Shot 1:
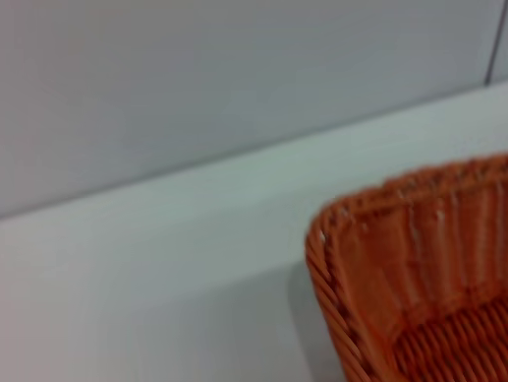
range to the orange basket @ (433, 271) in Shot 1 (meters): 0.36
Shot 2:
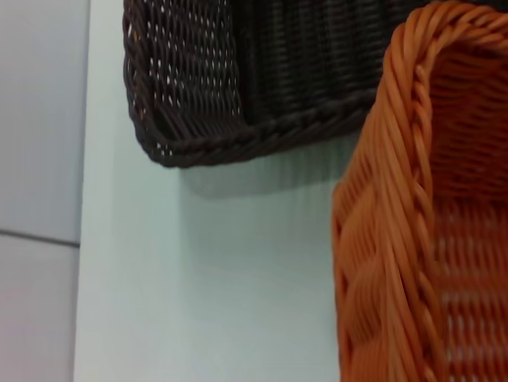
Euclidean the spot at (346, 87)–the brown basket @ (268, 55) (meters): 0.07
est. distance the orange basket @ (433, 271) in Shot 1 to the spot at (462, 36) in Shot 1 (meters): 0.20
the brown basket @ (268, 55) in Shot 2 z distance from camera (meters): 0.43
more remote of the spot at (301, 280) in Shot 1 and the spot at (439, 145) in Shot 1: spot at (439, 145) in Shot 1
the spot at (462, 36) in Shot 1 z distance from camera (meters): 0.46
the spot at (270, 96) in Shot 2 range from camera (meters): 0.42
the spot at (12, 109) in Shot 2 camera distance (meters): 0.46
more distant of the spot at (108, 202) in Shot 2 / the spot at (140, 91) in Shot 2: spot at (108, 202) in Shot 2
